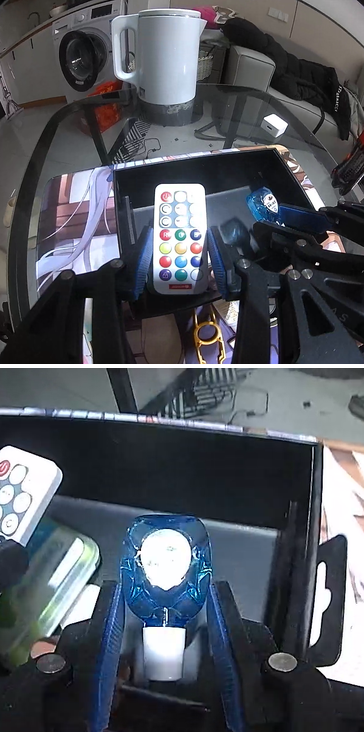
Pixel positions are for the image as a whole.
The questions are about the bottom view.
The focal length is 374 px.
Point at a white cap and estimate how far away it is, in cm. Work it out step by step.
Pixel: (164, 652)
Opposite edges: (142, 654), (183, 654)
Span in the image = 183 - 142 = 41 px
Actual span ~ 1.4 cm
Depth = focal length * actual span / span in the image = 374 * 1.4 / 41 = 12.8 cm
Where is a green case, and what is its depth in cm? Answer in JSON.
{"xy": [50, 585], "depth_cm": 17.5}
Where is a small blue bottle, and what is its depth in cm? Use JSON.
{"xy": [166, 567], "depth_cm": 11.6}
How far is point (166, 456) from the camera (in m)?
0.17
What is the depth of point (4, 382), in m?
0.35
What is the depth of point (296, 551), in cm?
14.0
